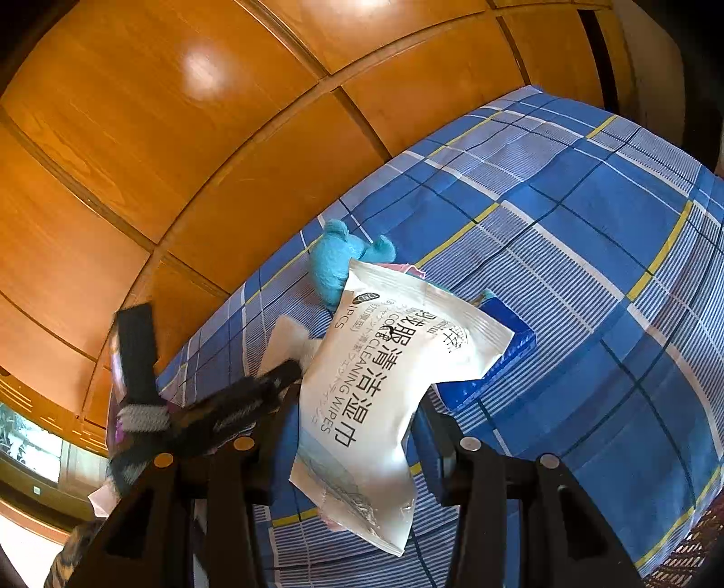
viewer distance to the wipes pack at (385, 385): 9.5 centimetres
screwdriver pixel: No screwdriver in view
